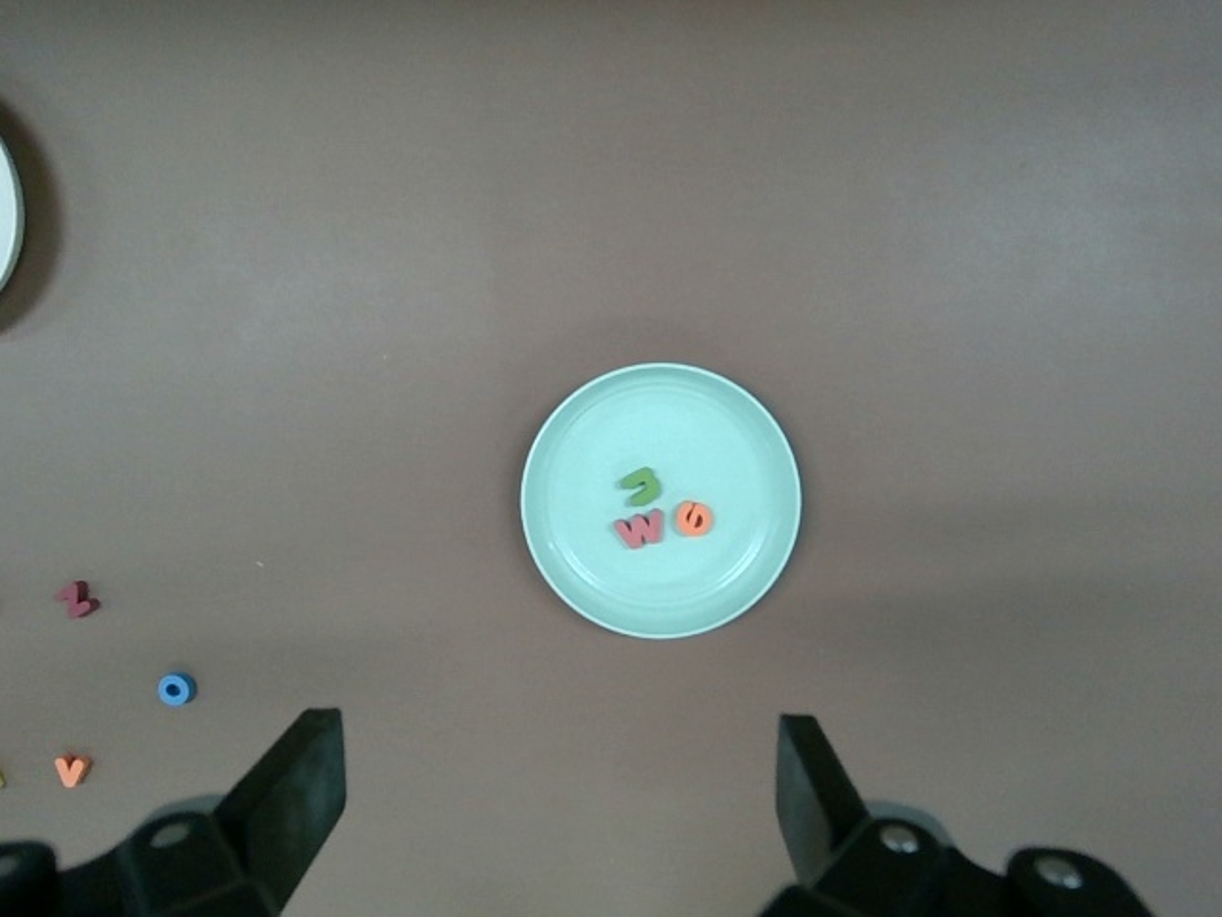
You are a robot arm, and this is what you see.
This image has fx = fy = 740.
Tell me how wide the blue plate located at (680, 421) is. Report lengths in centimeters. -> 19.8 cm.
The blue plate located at (680, 421) is how far from the camera, in centimeters? -> 53.2 cm.
